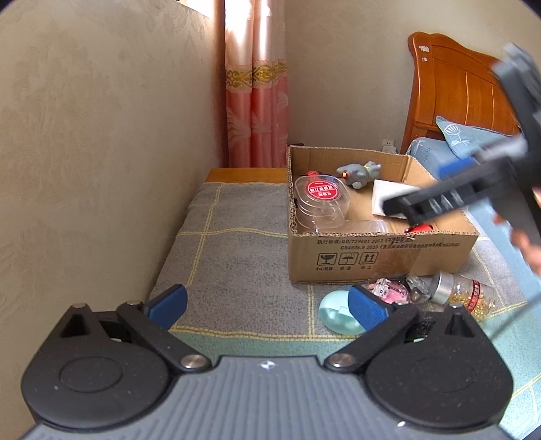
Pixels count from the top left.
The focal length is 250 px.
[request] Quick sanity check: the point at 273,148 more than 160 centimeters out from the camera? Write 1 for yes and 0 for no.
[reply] 0
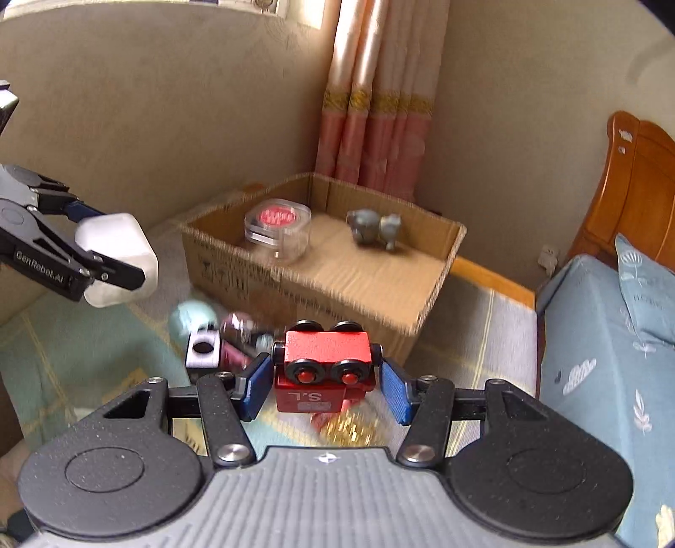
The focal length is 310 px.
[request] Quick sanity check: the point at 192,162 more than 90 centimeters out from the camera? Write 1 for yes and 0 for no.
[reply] 0
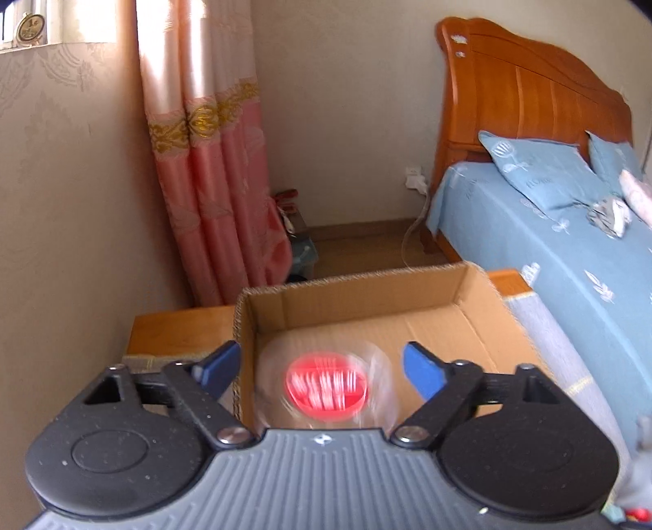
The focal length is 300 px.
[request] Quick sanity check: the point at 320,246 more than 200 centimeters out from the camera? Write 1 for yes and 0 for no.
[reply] 0
